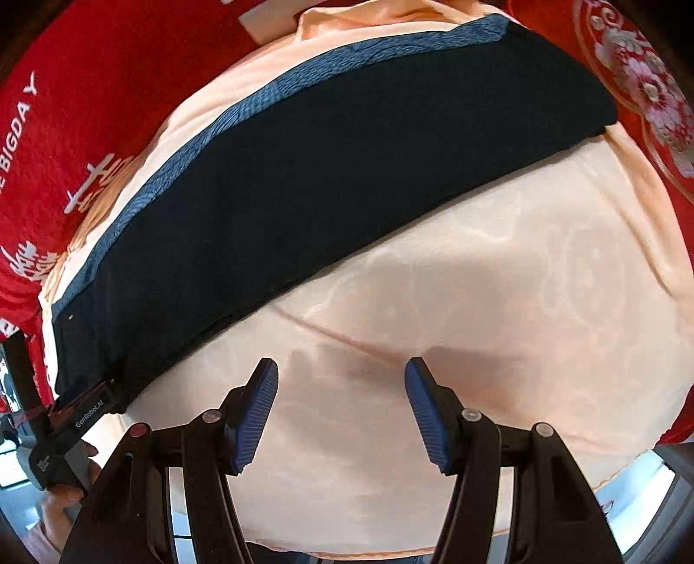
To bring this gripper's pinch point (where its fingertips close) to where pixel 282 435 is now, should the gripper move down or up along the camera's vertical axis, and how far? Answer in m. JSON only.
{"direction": "down", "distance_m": 0.055}

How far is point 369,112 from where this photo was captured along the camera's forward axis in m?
0.137

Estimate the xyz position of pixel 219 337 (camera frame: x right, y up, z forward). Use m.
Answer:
(-0.084, -0.029, 0.171)

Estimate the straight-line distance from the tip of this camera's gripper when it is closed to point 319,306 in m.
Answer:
0.040

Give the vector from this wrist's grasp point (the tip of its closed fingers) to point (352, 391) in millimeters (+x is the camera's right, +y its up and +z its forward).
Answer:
(6, -18, 15)

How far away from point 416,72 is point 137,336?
1.008ft

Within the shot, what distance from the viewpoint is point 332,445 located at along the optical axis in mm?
146

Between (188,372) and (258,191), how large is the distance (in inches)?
5.74

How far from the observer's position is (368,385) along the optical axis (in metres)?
0.142

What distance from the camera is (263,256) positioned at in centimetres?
15.4

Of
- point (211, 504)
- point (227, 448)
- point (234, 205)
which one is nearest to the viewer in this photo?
point (211, 504)

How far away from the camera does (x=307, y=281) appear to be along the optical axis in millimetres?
156

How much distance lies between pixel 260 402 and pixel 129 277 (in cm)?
20.5

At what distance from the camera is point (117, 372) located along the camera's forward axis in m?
0.189

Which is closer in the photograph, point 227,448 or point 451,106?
point 227,448

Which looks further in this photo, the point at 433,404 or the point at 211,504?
the point at 433,404

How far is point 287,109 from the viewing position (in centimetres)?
15.1

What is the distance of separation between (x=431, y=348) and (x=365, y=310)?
1.61 inches

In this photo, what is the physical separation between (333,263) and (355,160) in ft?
0.203

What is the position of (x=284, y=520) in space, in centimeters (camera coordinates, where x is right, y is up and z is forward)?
(-4.5, -18.2, 15.5)

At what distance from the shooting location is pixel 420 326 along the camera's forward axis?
135 millimetres

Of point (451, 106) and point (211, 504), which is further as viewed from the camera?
point (451, 106)

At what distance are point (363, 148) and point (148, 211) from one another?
0.200 m

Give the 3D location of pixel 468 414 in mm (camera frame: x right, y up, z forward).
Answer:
(41, -38, 73)

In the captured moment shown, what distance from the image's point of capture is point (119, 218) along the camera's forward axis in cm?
21.1

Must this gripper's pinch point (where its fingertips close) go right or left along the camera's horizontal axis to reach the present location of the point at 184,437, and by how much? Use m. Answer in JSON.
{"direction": "left", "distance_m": 0.048}

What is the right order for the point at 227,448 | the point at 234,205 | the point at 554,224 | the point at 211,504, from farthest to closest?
the point at 234,205 → the point at 554,224 → the point at 227,448 → the point at 211,504
